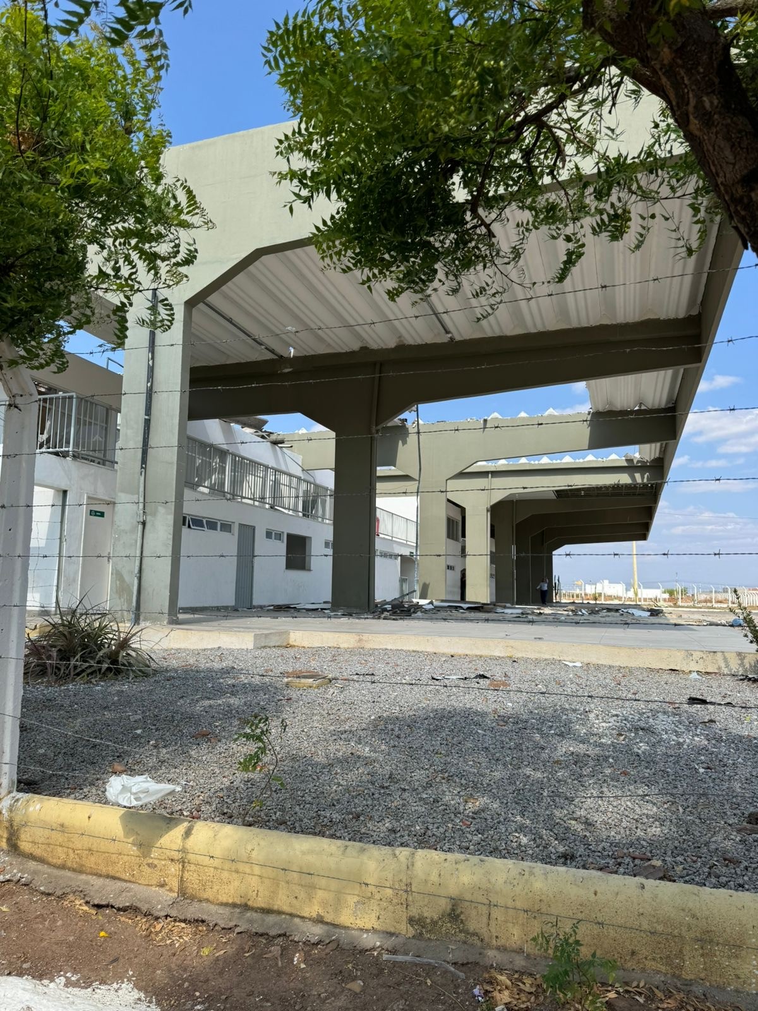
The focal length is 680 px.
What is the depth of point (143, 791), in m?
2.82
